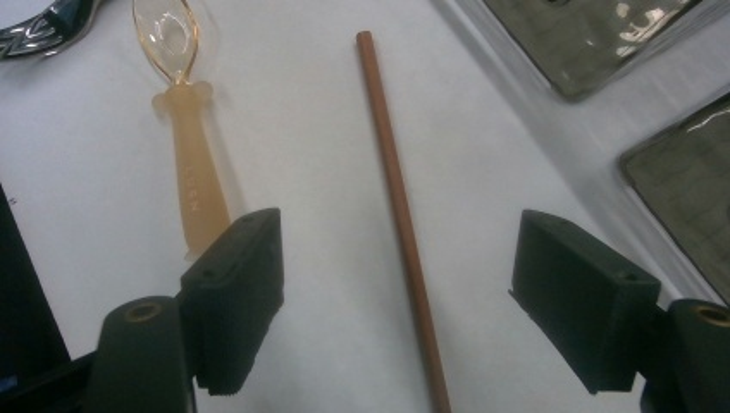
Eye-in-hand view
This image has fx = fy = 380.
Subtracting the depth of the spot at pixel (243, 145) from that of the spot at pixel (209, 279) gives -4.1 inches.
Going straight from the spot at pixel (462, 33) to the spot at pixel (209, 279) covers 7.0 inches.
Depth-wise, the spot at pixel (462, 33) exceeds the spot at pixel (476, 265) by 1.1 inches.
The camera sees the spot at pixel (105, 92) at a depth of 6.8 inches.
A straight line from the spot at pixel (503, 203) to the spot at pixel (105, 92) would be 7.5 inches long.
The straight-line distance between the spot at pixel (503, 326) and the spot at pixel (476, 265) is 1.1 inches.
